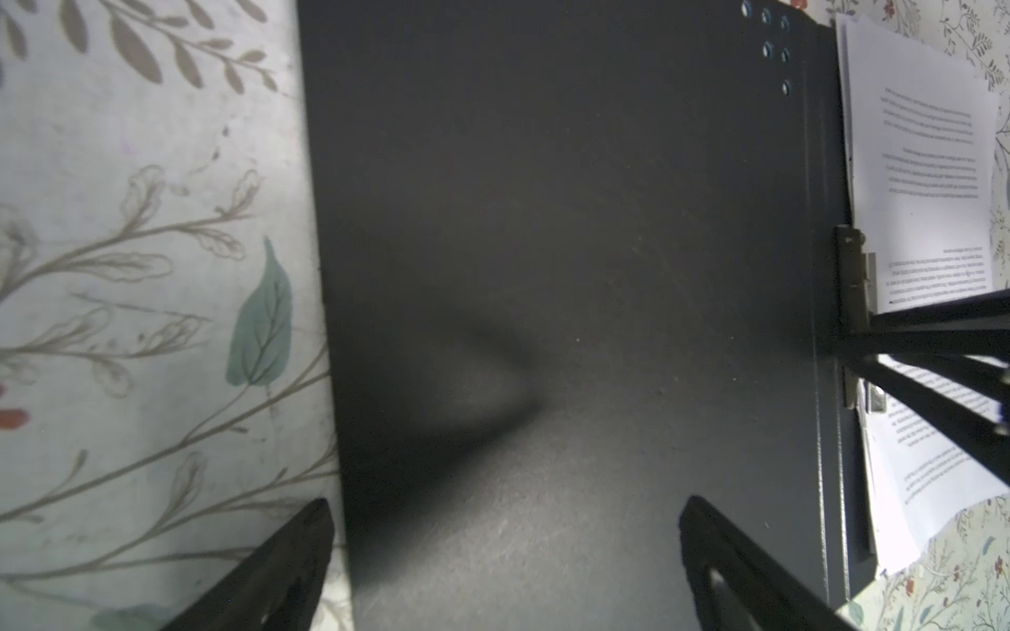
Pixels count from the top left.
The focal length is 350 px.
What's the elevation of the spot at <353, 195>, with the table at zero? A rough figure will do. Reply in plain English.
Measured up from the table, the spot at <353, 195> is at 0 inches.
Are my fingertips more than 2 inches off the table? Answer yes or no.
no
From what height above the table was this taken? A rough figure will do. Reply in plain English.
The camera is 4 inches above the table.
